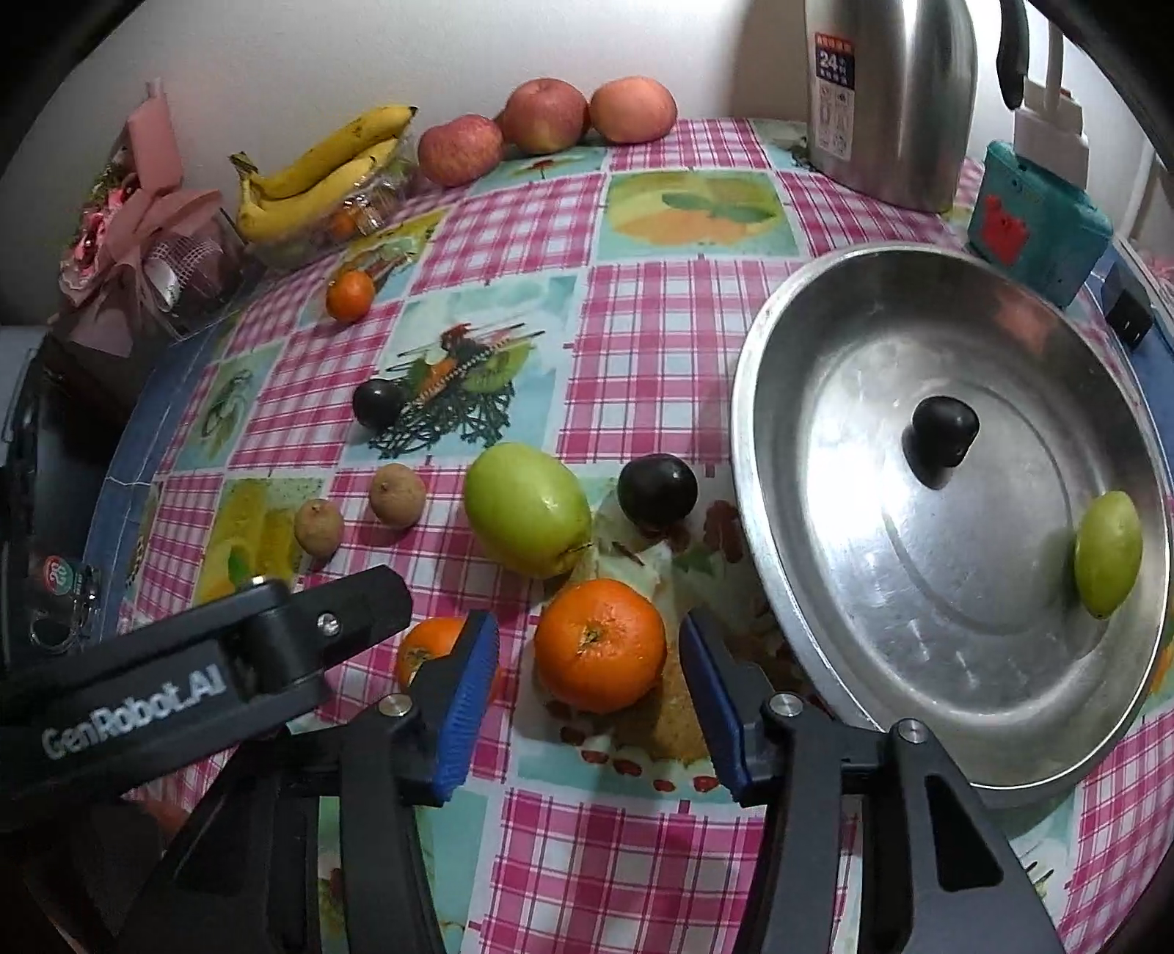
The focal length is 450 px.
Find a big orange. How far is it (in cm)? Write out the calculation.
Position in the image: (601, 647)
Edges: (538, 625), (662, 666)
Size in the image = √((662 - 538)² + (666 - 625)²) = 131 px
Actual size ≈ 3.7 cm
Distance = focal length · actual size / size in the image = 450 · 3.7 / 131 = 12.7 cm
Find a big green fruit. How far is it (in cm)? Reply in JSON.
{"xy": [527, 508], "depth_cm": 13.5}
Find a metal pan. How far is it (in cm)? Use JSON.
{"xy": [919, 594], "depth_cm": 12.6}
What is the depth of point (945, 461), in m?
0.131
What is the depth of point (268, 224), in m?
0.292
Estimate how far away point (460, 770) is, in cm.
7.4
